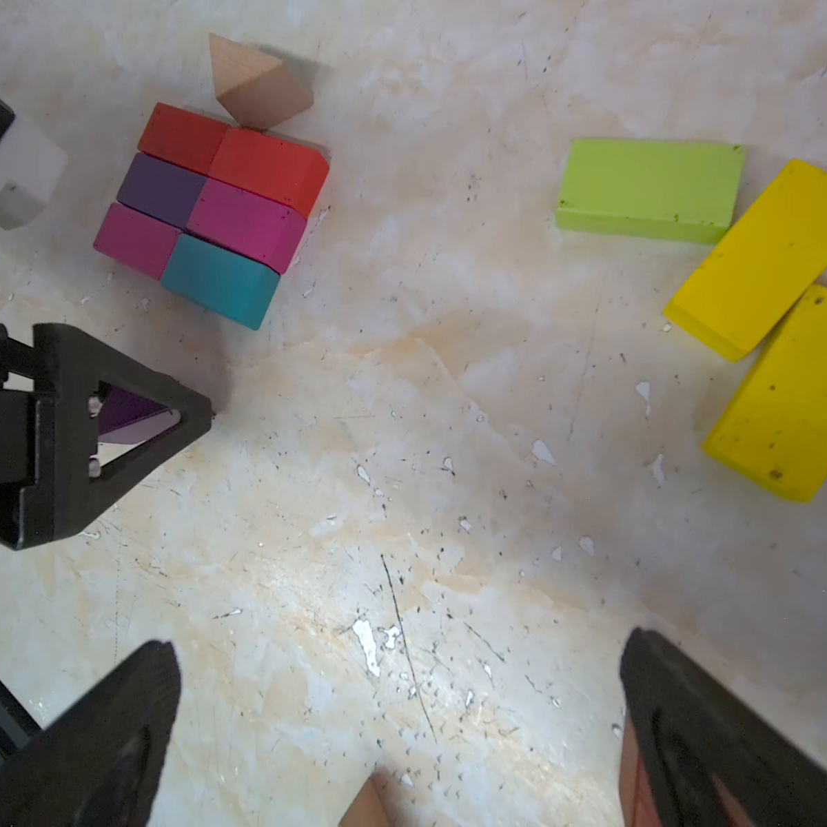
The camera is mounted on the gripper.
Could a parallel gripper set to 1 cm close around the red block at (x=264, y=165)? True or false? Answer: False.
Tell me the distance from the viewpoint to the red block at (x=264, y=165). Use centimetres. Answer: 23.8
